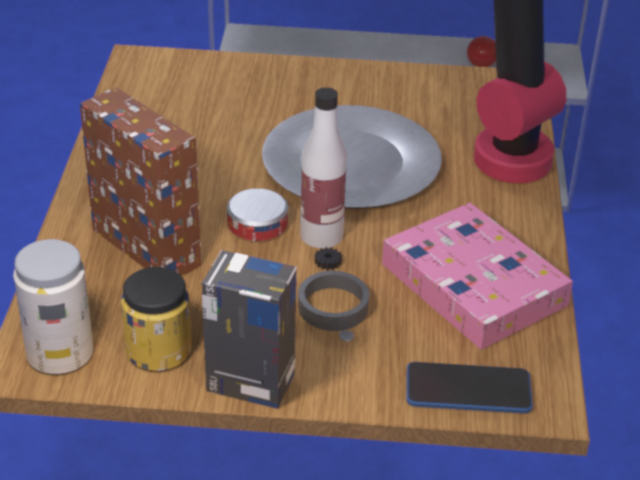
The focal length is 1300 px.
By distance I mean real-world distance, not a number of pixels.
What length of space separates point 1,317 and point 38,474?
1.600ft

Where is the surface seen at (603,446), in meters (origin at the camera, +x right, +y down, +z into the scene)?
(0.581, 0.423, 2.657)

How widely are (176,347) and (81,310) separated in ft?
0.404

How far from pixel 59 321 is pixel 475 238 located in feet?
1.867

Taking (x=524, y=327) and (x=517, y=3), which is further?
(x=517, y=3)

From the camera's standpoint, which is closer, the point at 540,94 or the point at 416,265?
the point at 416,265

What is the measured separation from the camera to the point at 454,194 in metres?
1.895

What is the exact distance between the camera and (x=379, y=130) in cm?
201.0

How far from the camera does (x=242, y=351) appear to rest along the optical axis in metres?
1.504

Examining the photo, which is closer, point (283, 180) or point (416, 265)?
point (416, 265)

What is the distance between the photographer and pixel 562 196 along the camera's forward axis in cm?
330.8

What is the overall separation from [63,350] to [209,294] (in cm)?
21.5

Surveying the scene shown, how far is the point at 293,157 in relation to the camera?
6.387 feet

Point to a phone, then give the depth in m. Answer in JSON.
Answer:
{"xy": [468, 387], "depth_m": 1.571}

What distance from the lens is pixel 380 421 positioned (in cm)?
153.4

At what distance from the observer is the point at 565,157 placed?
3477 mm

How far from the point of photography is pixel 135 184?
65.45 inches

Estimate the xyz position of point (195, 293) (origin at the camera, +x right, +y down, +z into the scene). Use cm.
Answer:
(-16.4, 7.0, 170.7)
